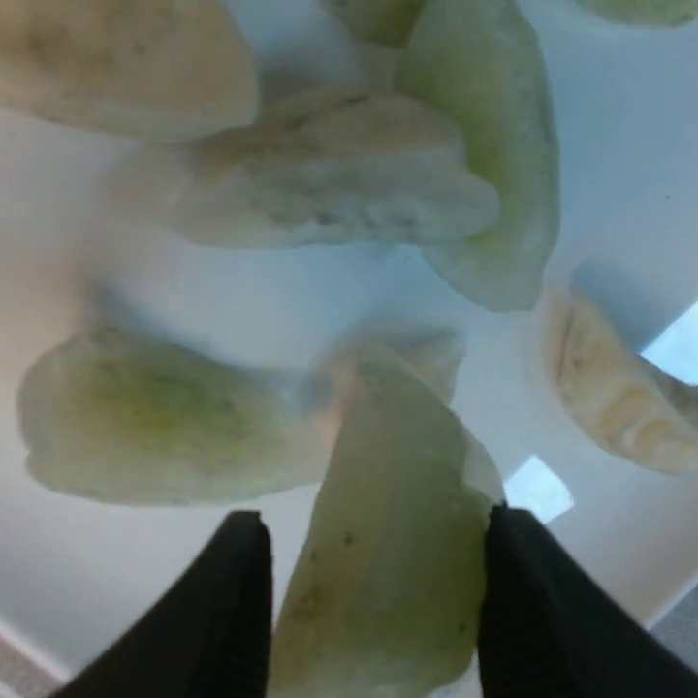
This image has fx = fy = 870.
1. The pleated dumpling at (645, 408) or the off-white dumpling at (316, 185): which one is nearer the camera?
off-white dumpling
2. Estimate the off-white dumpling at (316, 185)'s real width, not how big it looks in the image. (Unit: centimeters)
2.7
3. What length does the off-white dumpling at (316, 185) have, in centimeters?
6.3
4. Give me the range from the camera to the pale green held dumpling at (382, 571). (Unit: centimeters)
12.2
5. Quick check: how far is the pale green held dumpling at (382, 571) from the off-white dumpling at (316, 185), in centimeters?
6.7
